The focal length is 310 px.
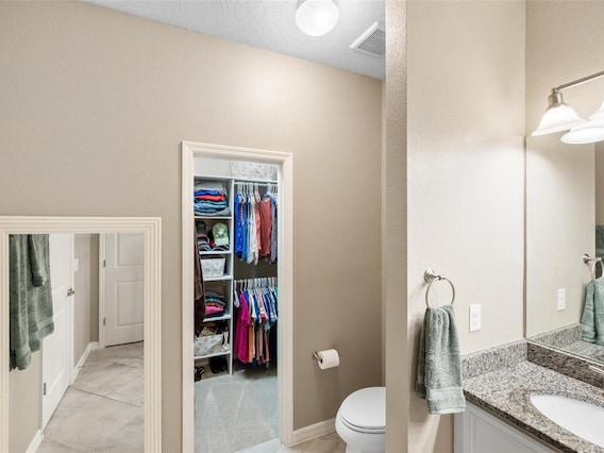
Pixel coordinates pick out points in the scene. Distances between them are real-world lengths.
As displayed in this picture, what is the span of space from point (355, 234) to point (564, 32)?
1.49 meters

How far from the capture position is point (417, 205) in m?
1.22

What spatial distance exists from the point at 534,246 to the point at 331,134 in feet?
4.48

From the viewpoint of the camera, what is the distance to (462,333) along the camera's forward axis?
1333mm

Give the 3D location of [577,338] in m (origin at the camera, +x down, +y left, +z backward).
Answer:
(0.47, -1.15, -1.36)

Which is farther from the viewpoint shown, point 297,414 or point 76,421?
point 297,414

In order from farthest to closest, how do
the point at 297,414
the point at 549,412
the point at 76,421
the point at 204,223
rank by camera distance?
the point at 204,223
the point at 297,414
the point at 76,421
the point at 549,412

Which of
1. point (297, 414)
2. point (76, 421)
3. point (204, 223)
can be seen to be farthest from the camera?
point (204, 223)

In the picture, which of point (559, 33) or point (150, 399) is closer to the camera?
point (559, 33)

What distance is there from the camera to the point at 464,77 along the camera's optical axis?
52.7 inches

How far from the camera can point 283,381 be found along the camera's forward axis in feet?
6.84

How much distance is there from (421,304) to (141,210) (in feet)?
4.78

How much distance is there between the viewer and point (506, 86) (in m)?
1.48

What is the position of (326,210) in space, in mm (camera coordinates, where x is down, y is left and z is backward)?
(-116, -173, -2225)

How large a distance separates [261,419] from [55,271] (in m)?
1.76

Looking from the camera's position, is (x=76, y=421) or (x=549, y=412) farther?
(x=76, y=421)

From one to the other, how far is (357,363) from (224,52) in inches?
91.2

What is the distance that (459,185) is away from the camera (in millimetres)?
1324

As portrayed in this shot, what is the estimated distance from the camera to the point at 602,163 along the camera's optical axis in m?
1.30

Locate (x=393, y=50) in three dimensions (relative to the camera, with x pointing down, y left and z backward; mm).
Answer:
(-694, -361, -1253)

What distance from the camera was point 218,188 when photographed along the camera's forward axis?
3.04m

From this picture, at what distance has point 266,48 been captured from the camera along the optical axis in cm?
201

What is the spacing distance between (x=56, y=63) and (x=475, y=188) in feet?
6.77
